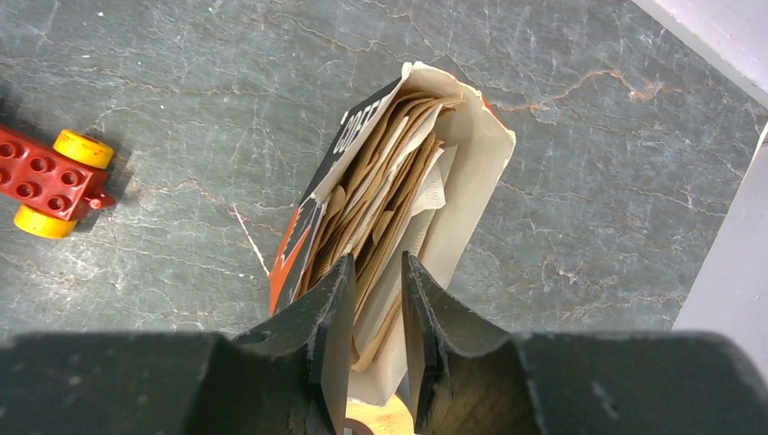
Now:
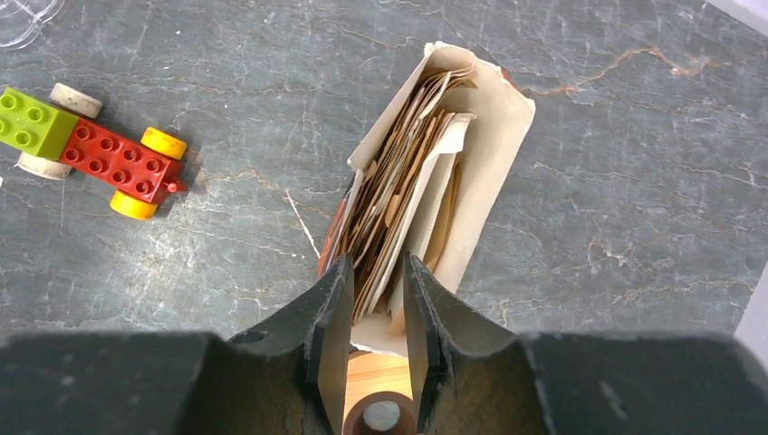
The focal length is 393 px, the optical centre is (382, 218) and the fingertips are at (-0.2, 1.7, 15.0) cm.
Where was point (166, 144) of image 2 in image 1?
[86, 152]
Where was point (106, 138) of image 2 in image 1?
[6, 143]
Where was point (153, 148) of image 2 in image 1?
[70, 156]
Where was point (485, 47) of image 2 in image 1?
[453, 58]
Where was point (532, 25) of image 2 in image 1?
[501, 38]
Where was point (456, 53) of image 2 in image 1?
[438, 77]
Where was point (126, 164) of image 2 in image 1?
[34, 175]
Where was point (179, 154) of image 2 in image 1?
[104, 163]
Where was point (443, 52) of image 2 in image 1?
[423, 73]
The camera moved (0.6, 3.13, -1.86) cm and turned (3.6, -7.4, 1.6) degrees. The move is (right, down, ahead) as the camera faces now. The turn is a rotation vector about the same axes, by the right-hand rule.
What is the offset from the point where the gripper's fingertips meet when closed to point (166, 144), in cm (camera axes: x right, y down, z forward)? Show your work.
Same point in image 1: (86, 152)
Lens distortion: small
With the camera's turn undone = (86, 152) rotated by (-3.6, 7.4, -1.6) degrees = (159, 188)
Shift in y = 188 - 144 = 44 px
Pixels from centre = 188 - 218 = -30 px
Depth = (focal length * move down - pixels from centre * move ahead) / shift = (393 * 3.13 - (-30) * (-1.86)) / 44 = (1230.09 - 55.8) / 44 = 1174.29 / 44 = 26.7 cm
Right of the camera ~ -14.9 cm
Down from the camera ~ -5.1 cm
Offset = (right, down, depth) - fingertips = (-14.9, -5.1, 26.7) - (-0.2, 1.7, 15.0) = (-14.7, -6.8, 11.7) cm
Between the fingers? no
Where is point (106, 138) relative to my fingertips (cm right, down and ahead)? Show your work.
Same point in image 1: (6, 143)
Lens distortion: small
With the camera's turn undone = (6, 143) rotated by (-3.6, 7.4, -1.6) degrees = (94, 183)
Shift in y = 183 - 138 = 45 px
Pixels from centre = 183 - 218 = -35 px
Depth = (focal length * move down - pixels from centre * move ahead) / shift = (393 * 3.13 - (-35) * (-1.86)) / 45 = (1230.09 - 65.1) / 45 = 1164.99 / 45 = 25.9 cm
Right of the camera ~ -18.4 cm
Down from the camera ~ -5.4 cm
Offset = (right, down, depth) - fingertips = (-18.4, -5.4, 25.9) - (-0.2, 1.7, 15.0) = (-18.2, -7.1, 10.9) cm
Between the fingers? no
